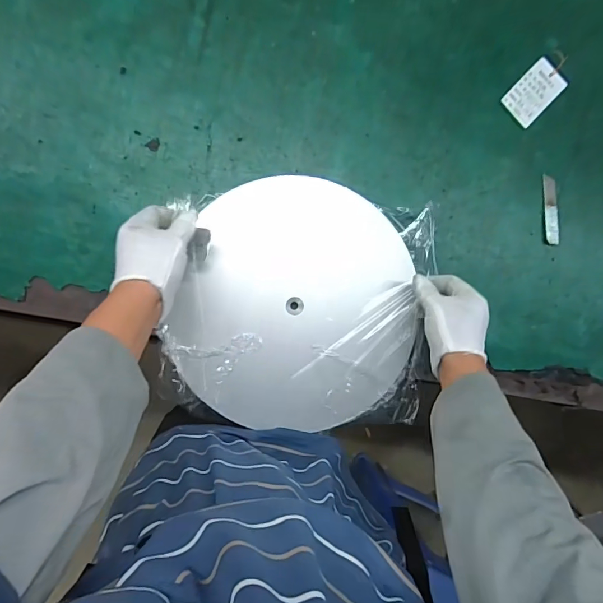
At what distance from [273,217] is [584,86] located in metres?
0.46

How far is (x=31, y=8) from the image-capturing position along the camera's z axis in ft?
1.60

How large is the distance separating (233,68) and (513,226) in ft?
1.41

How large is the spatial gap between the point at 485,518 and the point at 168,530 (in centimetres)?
25.3

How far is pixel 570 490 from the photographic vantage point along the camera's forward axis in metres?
1.44

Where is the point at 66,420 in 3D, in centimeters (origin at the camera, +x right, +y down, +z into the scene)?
(-16.5, 8.4, 29.3)

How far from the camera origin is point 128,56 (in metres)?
0.51

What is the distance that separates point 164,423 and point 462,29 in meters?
0.68

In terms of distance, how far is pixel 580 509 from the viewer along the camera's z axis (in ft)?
4.65

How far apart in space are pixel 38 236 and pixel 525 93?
657 mm

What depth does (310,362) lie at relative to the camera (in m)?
0.55

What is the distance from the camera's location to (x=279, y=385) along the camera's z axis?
1.785ft

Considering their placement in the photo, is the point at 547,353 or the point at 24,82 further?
the point at 547,353

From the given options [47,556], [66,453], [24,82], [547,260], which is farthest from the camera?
[547,260]

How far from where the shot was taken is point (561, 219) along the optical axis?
0.58m

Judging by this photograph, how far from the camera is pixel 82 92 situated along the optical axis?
1.657ft

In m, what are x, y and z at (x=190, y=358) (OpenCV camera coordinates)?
(-0.140, 0.072, 0.524)

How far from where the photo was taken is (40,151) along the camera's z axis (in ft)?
1.66

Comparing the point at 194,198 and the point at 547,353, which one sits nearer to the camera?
the point at 194,198

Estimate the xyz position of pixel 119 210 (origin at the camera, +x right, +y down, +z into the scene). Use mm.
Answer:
(-229, -114, 521)

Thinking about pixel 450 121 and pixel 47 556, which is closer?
pixel 47 556

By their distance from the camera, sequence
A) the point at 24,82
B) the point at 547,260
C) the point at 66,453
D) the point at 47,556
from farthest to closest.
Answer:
the point at 547,260 → the point at 24,82 → the point at 66,453 → the point at 47,556

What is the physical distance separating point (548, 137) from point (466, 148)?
11.7cm
